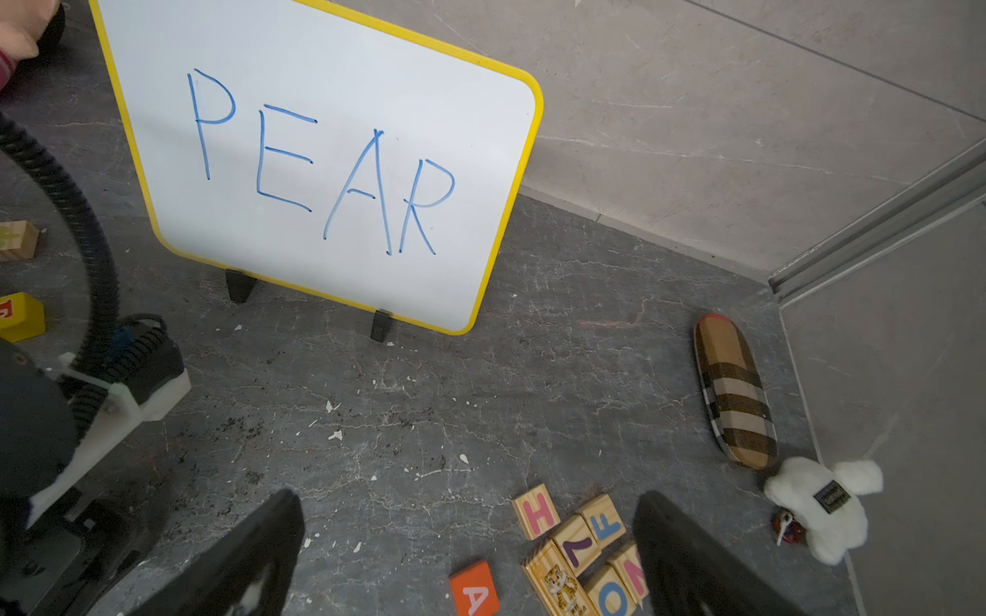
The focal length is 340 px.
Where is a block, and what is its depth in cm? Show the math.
Location: (474, 594)
Edges: (453, 596), (494, 586)
Size in the image = √((494 − 453)² + (596 − 586)²) = 42 px
Physical size ≈ 3.1 cm
Depth = focal length × physical size / size in the image = 340 × 3.1 / 42 = 25.1 cm
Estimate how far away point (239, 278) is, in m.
0.314
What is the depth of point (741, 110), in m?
0.384
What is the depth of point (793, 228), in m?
0.480
